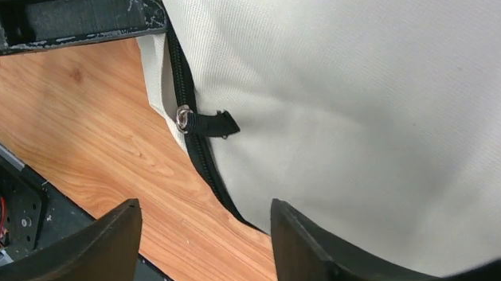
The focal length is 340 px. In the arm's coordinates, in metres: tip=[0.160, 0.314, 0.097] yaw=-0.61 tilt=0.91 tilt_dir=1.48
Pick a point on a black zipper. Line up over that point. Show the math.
Black zipper: at (197, 144)
Spot straight below the gripper: (245, 191)
Error right in the image ≈ -0.022 m
Error up in the image ≈ 0.026 m
Image right, in the arm's axes = (cos(yaw), sin(yaw)) = (cos(-0.61), sin(-0.61)) = (0.820, -0.573)
Image up, in the arm's axes = (-sin(yaw), cos(yaw)) = (0.573, 0.820)
Move = error right × image right + error up × image up = -0.022 × (0.820, -0.573) + 0.026 × (0.573, 0.820) = (-0.003, 0.034) m
Goal = tip + move = (0.160, 0.314) + (-0.003, 0.034) = (0.157, 0.348) m
Distance to move = √((-0.003)² + 0.034²) = 0.034 m
Lined up before moving (within 0.02 m)? 0.034 ≥ 0.02, so no
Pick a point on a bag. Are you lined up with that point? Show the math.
Bag: at (371, 80)
Spot straight below the gripper: (245, 191)
Error right in the image ≈ 0.065 m
Error up in the image ≈ 0.053 m
Image right, in the arm's axes = (cos(yaw), sin(yaw)) = (cos(-0.61), sin(-0.61)) = (0.820, -0.573)
Image up, in the arm's axes = (-sin(yaw), cos(yaw)) = (0.573, 0.820)
Move = error right × image right + error up × image up = 0.065 × (0.820, -0.573) + 0.053 × (0.573, 0.820) = (0.084, 0.006) m
Goal = tip + move = (0.160, 0.314) + (0.084, 0.006) = (0.244, 0.320) m
Distance to move = √(0.084² + 0.006²) = 0.084 m
Lined up (within 0.02 m)? 0.084 ≥ 0.02, so no
